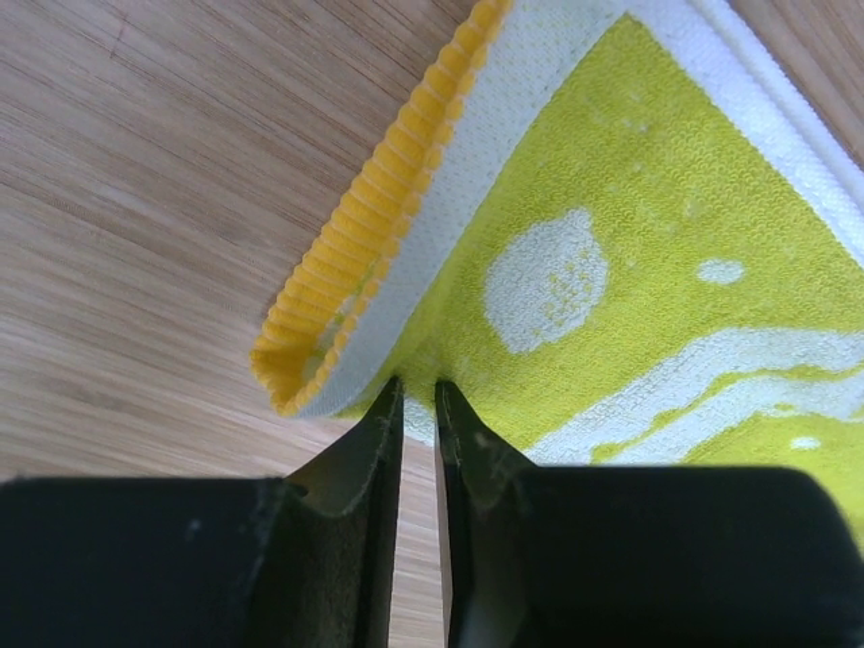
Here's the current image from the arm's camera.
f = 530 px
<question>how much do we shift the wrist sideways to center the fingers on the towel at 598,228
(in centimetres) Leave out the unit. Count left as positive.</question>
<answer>-4.0</answer>
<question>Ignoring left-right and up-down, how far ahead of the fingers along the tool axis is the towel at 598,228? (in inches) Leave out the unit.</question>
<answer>0.4</answer>
